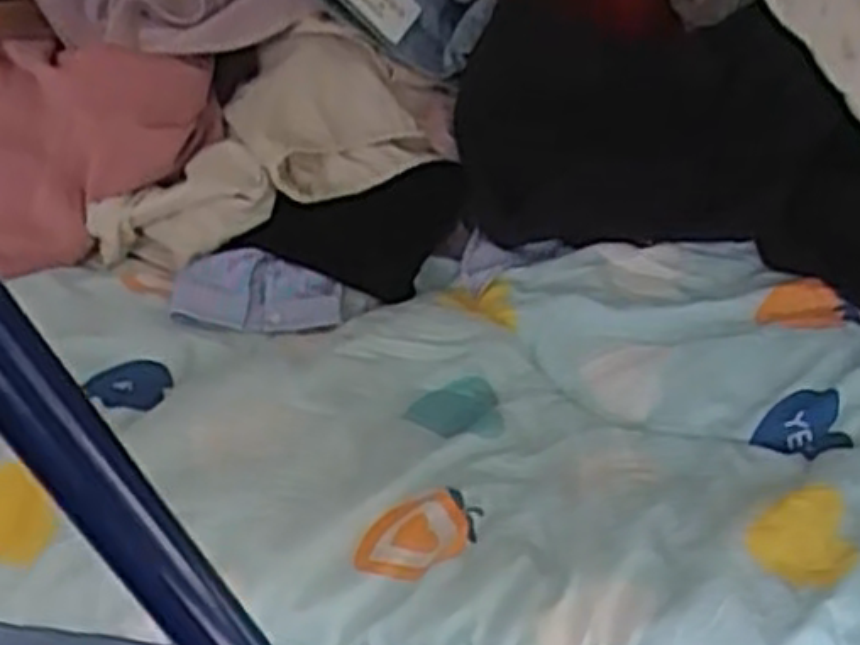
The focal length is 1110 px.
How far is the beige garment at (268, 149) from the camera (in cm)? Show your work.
Edge pixels: (88, 233), (442, 89)
Physical size ≈ 34.1 cm
Apparent size = sqrt((442 - 88)^2 + (233 - 89)^2) = 382 px
Distance from the camera = focal length * physical size / apparent size = 1110 * 34.1 / 382 = 99.1 cm
